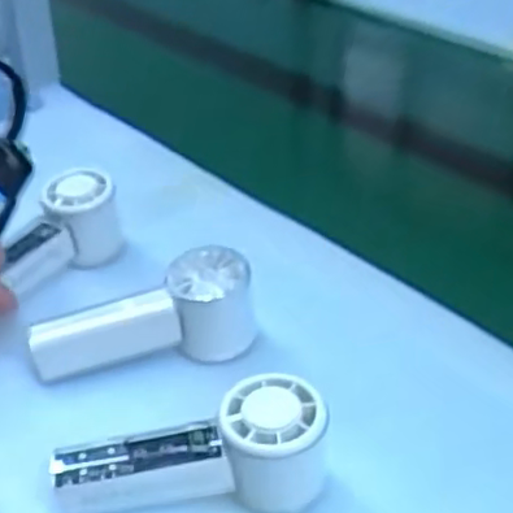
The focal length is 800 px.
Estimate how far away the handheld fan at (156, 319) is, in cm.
54.7
